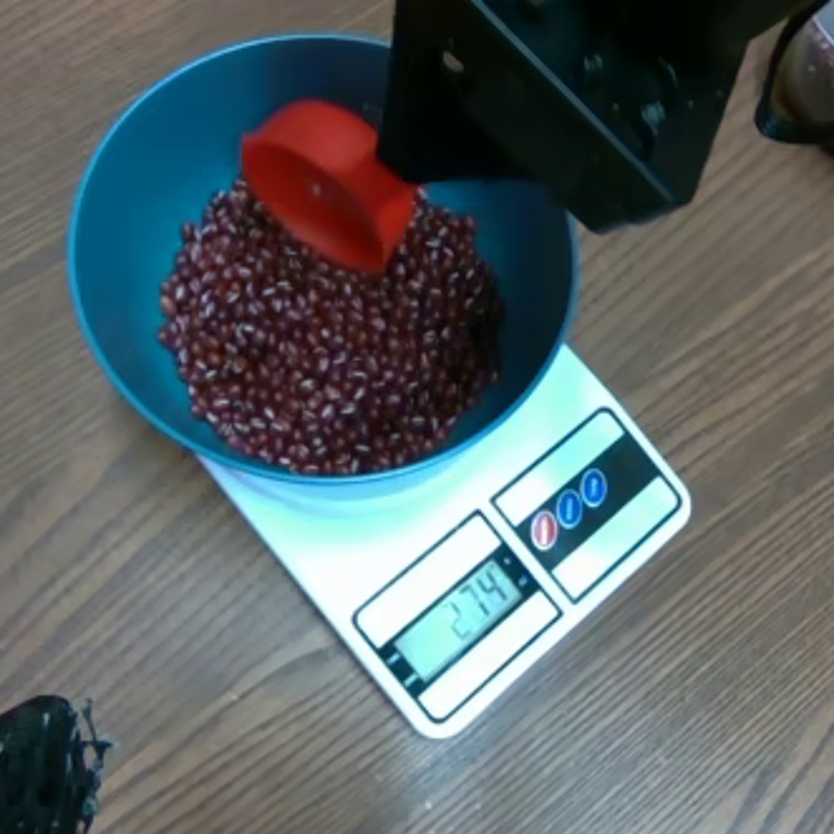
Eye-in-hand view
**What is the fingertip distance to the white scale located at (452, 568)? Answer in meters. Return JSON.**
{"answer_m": 0.234}

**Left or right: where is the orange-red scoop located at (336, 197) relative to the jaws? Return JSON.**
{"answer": "left"}

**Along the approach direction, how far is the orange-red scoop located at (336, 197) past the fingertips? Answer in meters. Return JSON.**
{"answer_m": 0.228}

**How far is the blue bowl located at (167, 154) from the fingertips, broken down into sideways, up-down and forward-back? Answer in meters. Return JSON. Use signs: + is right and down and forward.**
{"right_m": -0.115, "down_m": -0.041, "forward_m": 0.239}

